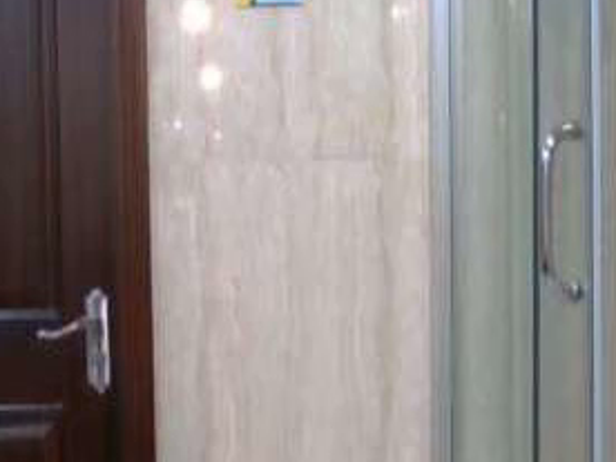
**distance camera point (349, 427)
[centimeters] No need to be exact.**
134 centimeters

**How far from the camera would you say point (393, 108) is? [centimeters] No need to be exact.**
139 centimeters

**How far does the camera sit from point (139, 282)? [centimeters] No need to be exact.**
129 centimeters

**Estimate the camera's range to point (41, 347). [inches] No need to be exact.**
54 inches

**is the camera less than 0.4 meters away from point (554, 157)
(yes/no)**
No

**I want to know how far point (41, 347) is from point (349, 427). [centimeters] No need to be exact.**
61 centimeters

